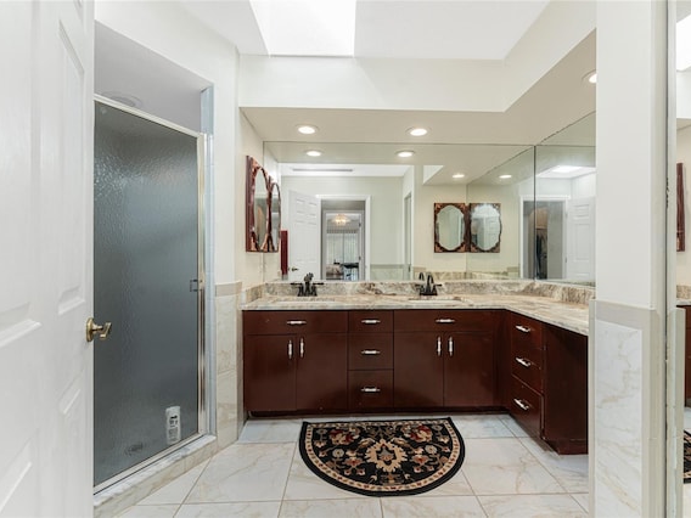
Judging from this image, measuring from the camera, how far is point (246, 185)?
7.60 ft

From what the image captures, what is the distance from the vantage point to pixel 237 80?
213 cm

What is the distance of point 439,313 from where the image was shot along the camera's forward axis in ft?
7.74

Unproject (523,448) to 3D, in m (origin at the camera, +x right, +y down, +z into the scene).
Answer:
(1.07, 1.13, 1.98)

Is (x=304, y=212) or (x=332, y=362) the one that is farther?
(x=304, y=212)

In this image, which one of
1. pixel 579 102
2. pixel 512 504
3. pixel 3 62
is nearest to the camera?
pixel 3 62

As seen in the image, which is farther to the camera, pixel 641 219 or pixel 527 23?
pixel 527 23

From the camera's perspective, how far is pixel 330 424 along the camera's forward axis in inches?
90.0

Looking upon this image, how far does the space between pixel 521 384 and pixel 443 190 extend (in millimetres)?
1805

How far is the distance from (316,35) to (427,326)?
2.02m

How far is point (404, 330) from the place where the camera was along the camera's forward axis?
2.35 metres

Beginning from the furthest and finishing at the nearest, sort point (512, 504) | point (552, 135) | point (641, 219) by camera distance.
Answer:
point (552, 135)
point (512, 504)
point (641, 219)

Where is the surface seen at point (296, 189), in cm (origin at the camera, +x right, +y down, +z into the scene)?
(-44, -63, 307)

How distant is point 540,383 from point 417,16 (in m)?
2.12

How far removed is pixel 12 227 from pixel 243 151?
1.88m

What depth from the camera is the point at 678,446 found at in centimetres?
90

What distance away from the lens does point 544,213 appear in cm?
267

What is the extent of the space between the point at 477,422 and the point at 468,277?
4.23 ft

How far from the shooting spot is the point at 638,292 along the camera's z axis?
0.94 meters

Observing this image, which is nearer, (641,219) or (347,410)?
(641,219)

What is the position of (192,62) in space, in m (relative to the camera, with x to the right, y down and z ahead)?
(-0.83, -1.08, 1.88)

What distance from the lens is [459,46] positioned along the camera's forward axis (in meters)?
1.99

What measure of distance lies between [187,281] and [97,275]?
44 centimetres
